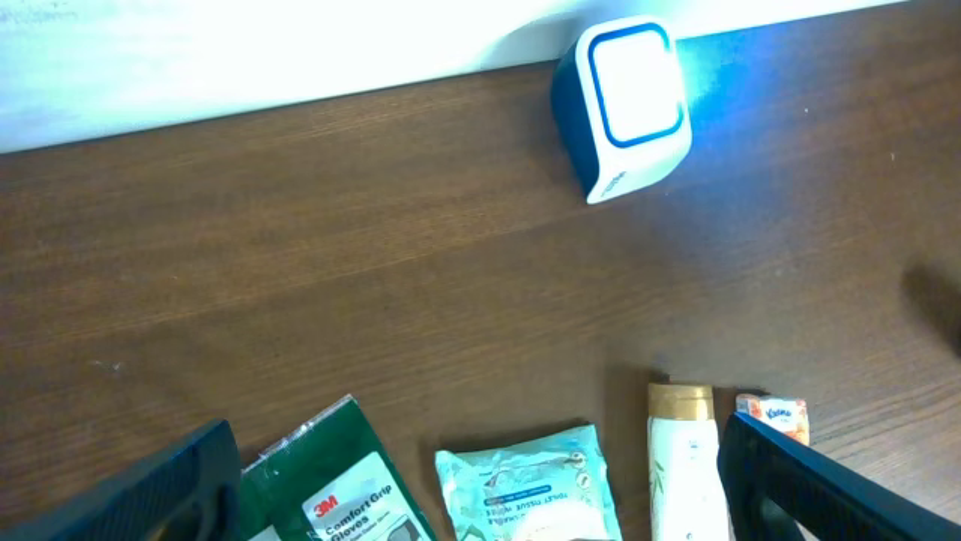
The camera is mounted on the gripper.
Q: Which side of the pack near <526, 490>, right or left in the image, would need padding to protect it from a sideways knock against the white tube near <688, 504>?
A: right
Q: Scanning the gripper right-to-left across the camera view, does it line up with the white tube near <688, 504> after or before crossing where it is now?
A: before
